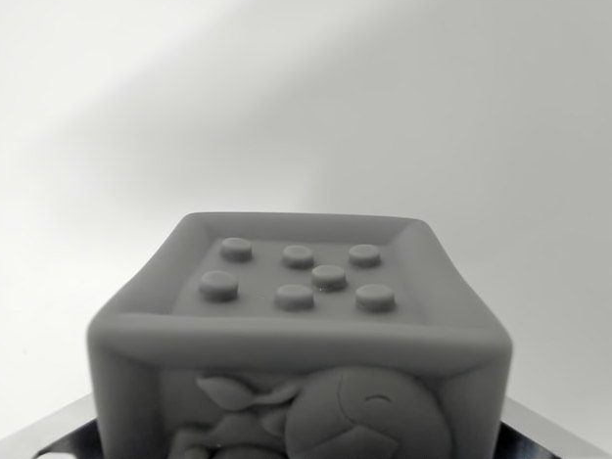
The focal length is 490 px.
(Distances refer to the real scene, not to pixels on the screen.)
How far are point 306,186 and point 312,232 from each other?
0.188ft

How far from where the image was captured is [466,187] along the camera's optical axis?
15.8 cm

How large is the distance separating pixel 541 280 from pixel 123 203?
140mm

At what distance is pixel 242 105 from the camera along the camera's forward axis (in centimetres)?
15.1

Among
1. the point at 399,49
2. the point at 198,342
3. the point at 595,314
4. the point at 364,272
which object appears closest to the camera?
the point at 198,342

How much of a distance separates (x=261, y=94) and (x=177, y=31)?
2.9cm

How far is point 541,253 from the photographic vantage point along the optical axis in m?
0.164

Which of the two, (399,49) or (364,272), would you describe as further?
(399,49)

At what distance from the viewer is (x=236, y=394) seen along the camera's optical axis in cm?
7.1

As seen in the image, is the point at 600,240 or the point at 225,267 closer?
the point at 225,267

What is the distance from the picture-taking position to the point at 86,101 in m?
0.151

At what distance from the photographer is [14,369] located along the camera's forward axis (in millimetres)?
178

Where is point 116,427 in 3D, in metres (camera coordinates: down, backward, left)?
(0.029, -0.075, 0.028)

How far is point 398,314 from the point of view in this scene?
77 millimetres

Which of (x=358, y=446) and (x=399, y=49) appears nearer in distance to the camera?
(x=358, y=446)

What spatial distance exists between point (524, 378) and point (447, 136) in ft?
0.304

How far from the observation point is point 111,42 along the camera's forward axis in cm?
14.6

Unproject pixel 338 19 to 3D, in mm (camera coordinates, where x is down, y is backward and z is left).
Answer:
(-61, -143, -9)

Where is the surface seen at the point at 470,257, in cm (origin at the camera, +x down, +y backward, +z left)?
(0.9, -16.5, -5.5)

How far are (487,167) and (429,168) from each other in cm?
1.8

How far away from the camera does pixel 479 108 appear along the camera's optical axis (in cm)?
15.1

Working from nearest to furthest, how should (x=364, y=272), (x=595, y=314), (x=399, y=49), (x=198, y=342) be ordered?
(x=198, y=342), (x=364, y=272), (x=399, y=49), (x=595, y=314)

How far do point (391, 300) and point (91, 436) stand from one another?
5.5cm
